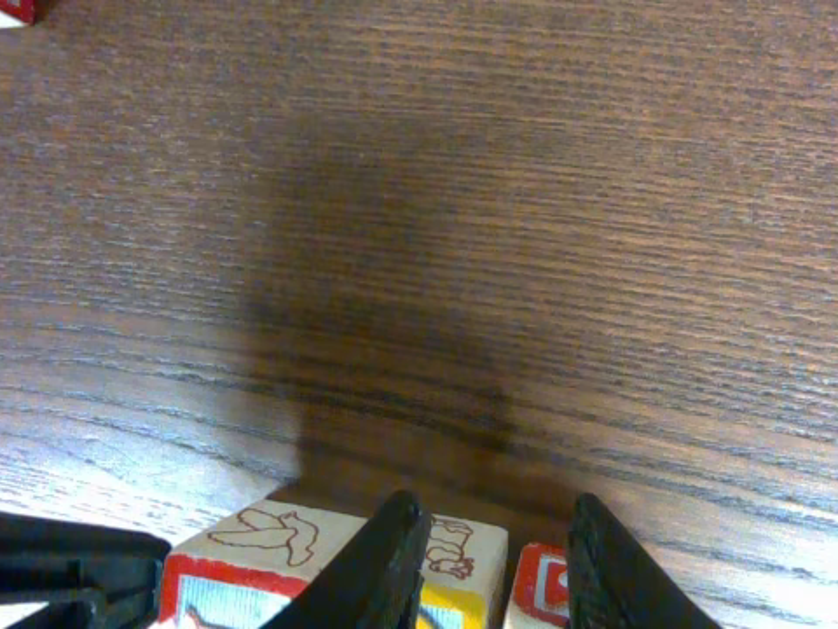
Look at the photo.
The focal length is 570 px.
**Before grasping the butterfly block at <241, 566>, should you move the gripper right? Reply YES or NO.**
NO

